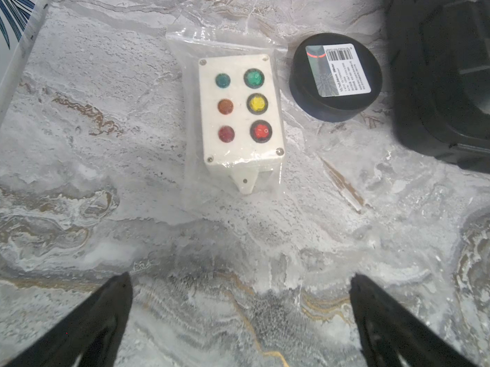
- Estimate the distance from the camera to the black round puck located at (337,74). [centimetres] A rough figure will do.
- That's 21 centimeters.
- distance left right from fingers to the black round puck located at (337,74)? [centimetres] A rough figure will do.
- Roughly 9 centimeters right for the black round puck located at (337,74).
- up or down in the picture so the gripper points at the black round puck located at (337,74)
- Up, in the camera frame.
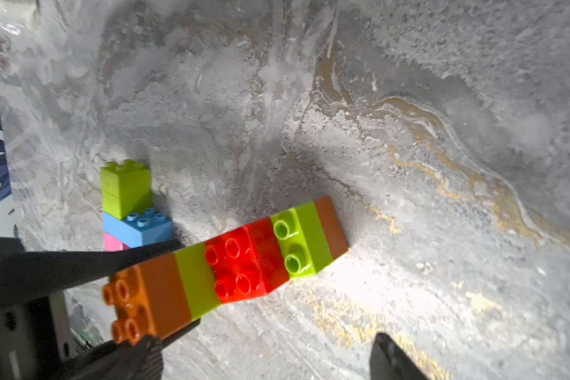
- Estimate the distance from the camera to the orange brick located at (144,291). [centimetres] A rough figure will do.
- That's 14 centimeters.
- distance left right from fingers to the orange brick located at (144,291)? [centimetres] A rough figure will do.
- Roughly 5 centimeters left for the orange brick located at (144,291).
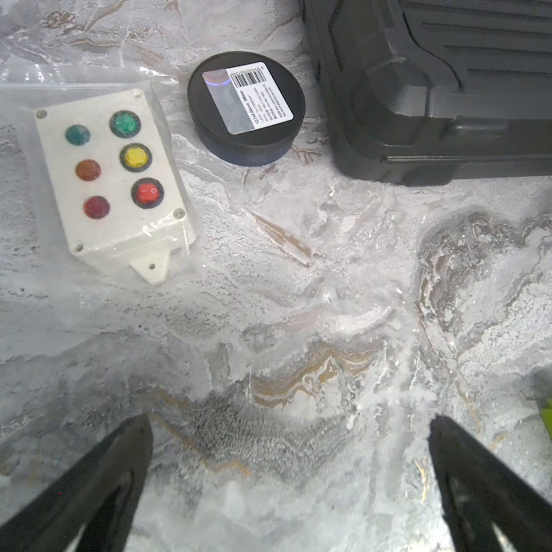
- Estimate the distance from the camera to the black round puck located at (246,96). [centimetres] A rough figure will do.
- That's 22 centimeters.
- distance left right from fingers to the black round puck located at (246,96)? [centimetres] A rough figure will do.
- Roughly 3 centimeters left for the black round puck located at (246,96).
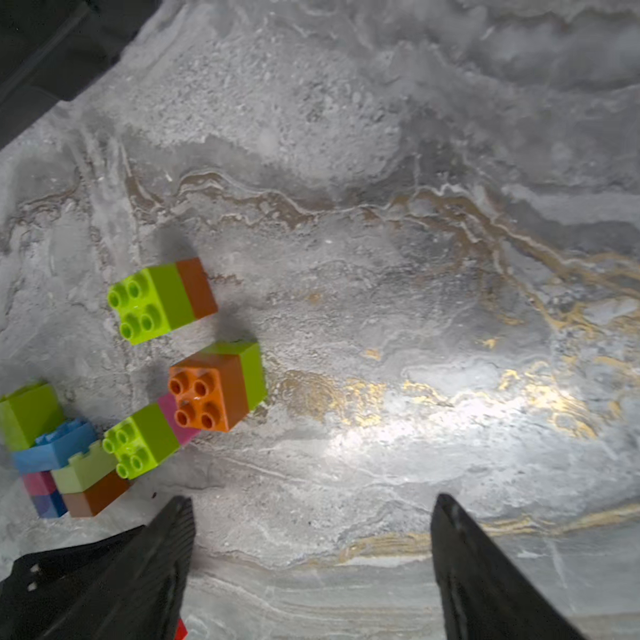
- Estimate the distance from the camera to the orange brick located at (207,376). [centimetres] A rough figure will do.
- That's 17 centimeters.
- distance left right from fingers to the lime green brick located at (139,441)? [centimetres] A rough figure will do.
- Roughly 10 centimeters left for the lime green brick located at (139,441).
